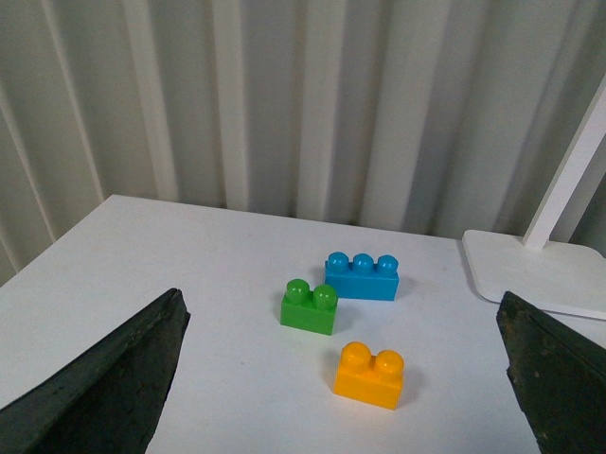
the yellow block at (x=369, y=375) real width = 0.062 m
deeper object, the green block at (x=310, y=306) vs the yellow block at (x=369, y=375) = the green block
